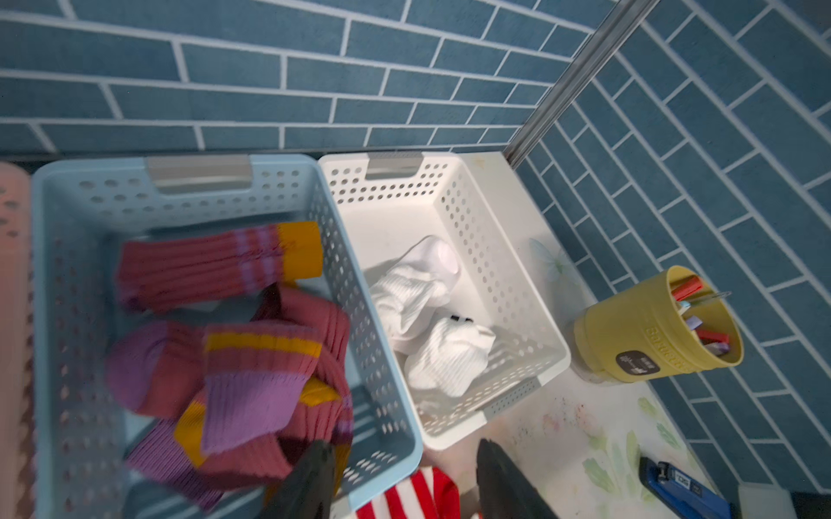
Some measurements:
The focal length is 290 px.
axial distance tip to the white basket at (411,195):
37.1 centimeters
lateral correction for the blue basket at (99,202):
left
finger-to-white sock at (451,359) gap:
19.8 centimeters
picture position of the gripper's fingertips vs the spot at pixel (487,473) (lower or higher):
higher
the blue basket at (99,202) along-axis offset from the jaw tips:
17.9 centimeters
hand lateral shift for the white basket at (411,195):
0.7 centimeters to the right
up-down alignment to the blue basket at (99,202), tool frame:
3.2 centimeters up
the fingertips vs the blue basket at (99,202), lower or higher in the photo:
lower
